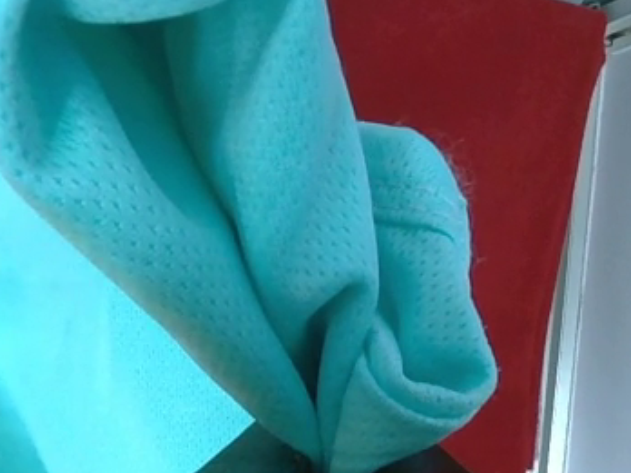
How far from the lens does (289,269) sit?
0.085 metres

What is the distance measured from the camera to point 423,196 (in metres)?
0.096

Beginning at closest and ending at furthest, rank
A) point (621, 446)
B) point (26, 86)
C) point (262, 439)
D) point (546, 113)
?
point (26, 86), point (262, 439), point (546, 113), point (621, 446)

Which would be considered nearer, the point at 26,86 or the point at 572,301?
the point at 26,86

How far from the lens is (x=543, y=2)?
0.868 feet

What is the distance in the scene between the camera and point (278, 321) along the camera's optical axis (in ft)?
0.287

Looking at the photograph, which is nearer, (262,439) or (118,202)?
(118,202)

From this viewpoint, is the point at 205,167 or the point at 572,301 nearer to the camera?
the point at 205,167

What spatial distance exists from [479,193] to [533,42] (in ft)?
0.196

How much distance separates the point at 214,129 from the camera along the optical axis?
8.7cm

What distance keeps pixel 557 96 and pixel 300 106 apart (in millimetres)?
211

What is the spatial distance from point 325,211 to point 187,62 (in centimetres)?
2.4

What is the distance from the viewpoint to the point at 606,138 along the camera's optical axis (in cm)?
34.7

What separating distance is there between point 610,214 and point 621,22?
89 millimetres

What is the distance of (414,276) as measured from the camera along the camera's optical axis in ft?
0.304

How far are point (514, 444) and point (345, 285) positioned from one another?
215 mm

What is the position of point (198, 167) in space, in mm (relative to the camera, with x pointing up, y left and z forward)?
(8, 14, 89)

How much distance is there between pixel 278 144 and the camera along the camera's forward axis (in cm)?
8.3

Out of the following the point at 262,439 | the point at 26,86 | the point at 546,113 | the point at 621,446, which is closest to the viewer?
the point at 26,86

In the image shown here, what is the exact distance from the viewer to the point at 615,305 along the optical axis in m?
0.332

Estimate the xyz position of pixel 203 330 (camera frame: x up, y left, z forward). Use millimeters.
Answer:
(-11, 13, 82)

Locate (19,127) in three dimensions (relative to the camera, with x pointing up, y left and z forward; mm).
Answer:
(11, 30, 73)

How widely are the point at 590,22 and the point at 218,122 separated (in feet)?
0.734
